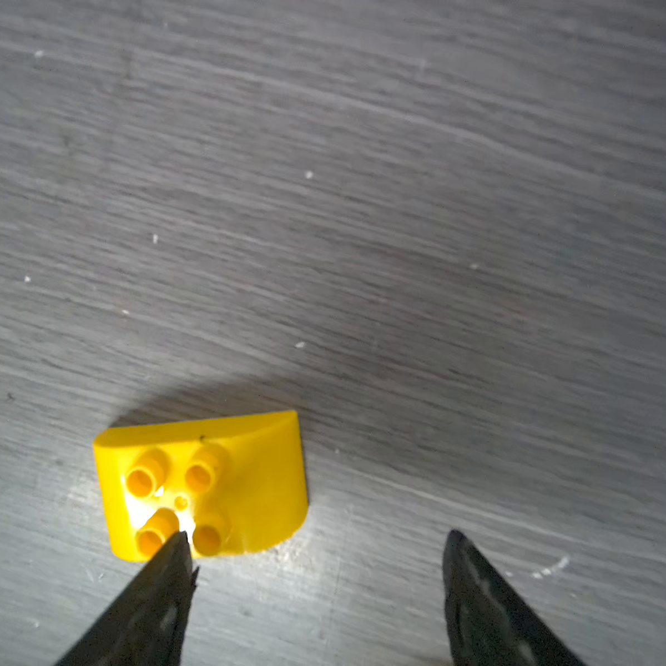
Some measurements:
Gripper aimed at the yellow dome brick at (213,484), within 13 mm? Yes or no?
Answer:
no
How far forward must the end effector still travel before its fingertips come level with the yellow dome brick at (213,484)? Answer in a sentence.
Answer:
Along the gripper's pointing direction, the yellow dome brick at (213,484) lies ahead of the fingertips by 0.9 cm.
